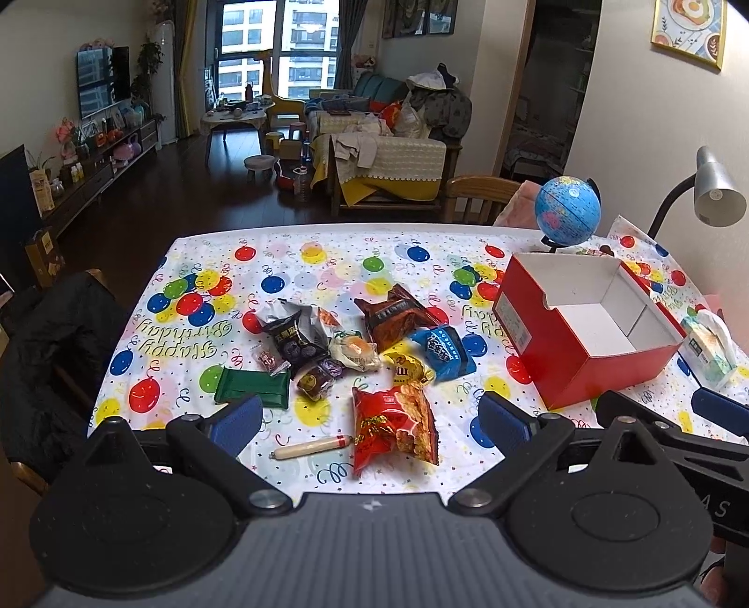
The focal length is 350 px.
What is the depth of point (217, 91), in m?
3.824
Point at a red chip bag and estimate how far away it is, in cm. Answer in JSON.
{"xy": [396, 419], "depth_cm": 32.3}
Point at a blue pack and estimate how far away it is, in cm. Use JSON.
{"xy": [448, 358], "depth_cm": 42.6}
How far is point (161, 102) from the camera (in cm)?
325.6
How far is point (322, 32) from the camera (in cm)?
357.5
